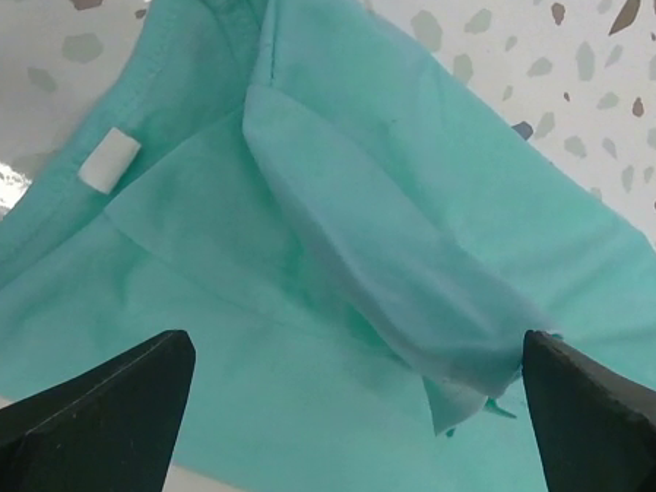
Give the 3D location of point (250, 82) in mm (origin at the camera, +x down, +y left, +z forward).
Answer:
(-71, 33, 253)

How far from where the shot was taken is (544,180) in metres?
0.31

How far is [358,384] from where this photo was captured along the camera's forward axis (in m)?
0.31

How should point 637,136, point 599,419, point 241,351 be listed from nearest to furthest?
point 599,419
point 241,351
point 637,136

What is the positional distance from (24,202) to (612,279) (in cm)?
30.8

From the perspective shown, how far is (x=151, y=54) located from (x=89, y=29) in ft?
0.08

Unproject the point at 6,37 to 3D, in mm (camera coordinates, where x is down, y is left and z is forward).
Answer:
(-81, 123, 232)

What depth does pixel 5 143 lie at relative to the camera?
24.0 centimetres

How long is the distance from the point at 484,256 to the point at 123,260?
18.2cm

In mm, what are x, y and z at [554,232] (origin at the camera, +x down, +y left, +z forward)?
(-8, -130, 315)

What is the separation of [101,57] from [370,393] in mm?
208

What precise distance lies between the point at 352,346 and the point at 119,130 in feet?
0.50

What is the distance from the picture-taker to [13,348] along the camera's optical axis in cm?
25.1

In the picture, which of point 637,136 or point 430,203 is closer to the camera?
point 430,203

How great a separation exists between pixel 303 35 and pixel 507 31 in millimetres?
108

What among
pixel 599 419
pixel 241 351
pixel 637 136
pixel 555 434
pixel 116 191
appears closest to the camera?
pixel 599 419

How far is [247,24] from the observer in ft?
0.82

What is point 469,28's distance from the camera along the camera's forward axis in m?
0.28

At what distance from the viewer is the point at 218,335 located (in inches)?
11.11

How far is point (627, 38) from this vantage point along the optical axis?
0.30m

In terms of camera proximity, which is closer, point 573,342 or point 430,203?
point 430,203

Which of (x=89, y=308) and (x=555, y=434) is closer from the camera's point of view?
(x=555, y=434)

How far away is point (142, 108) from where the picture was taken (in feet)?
0.82
